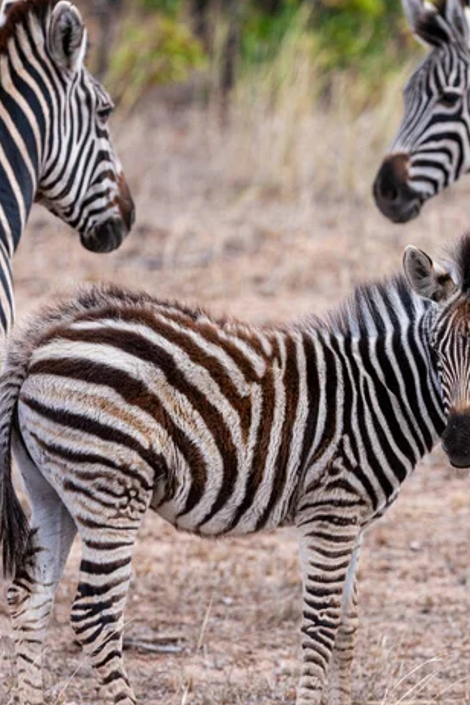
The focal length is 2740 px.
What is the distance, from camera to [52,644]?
12803 mm

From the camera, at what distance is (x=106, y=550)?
31.3 ft

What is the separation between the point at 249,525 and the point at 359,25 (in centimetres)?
2881

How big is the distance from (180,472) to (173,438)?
0.47 feet

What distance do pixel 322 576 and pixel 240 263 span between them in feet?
53.3

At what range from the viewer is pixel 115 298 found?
401 inches

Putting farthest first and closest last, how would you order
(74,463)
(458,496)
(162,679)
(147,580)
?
1. (458,496)
2. (147,580)
3. (162,679)
4. (74,463)

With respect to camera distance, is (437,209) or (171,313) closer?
(171,313)

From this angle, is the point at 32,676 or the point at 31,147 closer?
the point at 32,676

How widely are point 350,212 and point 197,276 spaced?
479 cm

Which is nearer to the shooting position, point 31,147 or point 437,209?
point 31,147

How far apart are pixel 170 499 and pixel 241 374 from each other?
1.77 feet

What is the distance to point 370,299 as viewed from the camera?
10.8 meters

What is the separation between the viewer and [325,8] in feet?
128

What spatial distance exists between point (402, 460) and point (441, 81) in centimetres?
607

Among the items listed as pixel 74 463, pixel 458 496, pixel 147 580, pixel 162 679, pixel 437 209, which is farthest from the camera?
pixel 437 209

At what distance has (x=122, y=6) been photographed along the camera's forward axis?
41063 millimetres

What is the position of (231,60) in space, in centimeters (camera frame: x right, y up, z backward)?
(-5, 406, -3802)

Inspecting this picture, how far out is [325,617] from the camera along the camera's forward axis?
9979mm

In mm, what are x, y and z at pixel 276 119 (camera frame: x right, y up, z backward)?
(465, 2579, -30354)

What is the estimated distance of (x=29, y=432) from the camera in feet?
32.0

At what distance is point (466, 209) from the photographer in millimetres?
30559

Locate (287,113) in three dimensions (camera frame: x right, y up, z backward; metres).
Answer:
(0.58, 2.63, -30.17)
